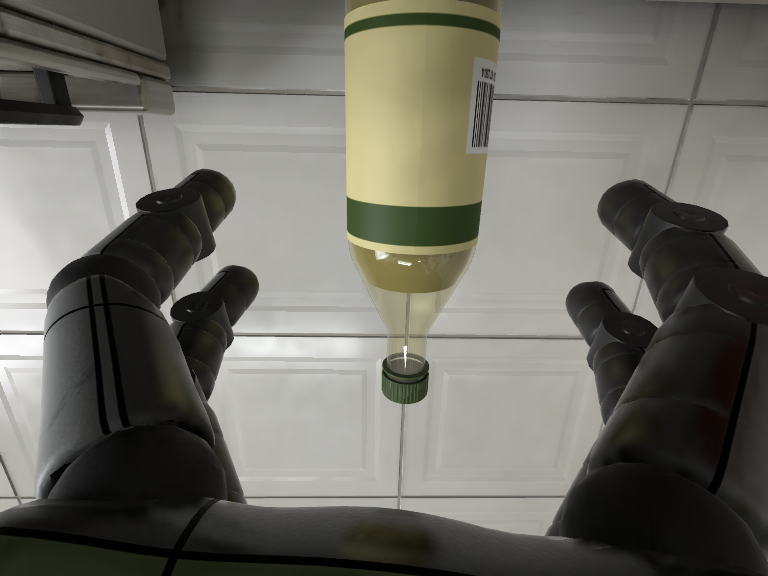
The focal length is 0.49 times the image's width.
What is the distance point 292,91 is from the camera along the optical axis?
342 millimetres

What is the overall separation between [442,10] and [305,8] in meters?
0.214

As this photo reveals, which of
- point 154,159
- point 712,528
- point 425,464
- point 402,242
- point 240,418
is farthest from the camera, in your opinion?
point 425,464

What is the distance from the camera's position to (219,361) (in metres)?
0.118

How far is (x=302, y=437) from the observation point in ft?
1.563

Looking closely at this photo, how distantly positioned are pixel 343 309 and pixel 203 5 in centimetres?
29.0

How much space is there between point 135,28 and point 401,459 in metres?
0.490

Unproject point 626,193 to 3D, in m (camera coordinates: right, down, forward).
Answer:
(0.068, -0.027, 0.110)

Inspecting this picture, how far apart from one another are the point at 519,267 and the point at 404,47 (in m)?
0.283

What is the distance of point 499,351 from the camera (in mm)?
438

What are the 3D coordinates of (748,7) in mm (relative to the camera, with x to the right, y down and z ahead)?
(302, -232, 324)

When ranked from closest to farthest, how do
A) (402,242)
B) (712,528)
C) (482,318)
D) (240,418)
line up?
(712,528)
(402,242)
(482,318)
(240,418)

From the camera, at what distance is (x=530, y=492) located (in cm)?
51.7

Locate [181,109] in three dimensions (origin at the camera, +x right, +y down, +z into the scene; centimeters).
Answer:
(-17.8, -15.7, 34.4)

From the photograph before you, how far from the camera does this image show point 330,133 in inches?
13.94

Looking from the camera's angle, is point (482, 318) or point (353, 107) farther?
point (482, 318)

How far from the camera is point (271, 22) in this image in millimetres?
322

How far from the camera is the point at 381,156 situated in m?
0.186

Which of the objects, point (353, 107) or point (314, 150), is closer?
point (353, 107)

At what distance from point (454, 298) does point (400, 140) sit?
10.13 inches

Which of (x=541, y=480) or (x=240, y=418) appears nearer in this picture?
(x=240, y=418)

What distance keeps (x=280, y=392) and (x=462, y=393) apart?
0.211 metres

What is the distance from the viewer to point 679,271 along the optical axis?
0.081 metres
